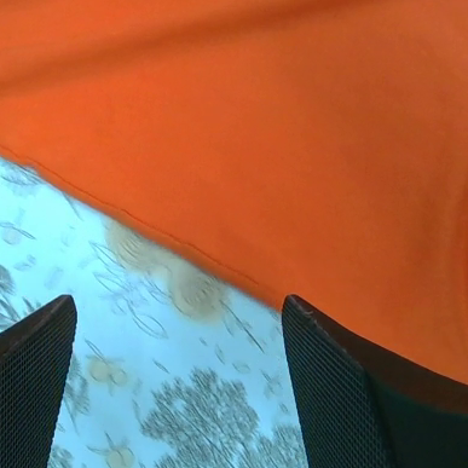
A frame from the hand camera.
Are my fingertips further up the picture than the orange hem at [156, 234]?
No.
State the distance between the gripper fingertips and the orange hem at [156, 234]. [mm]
About 103 millimetres.
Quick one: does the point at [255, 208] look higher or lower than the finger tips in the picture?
Higher.
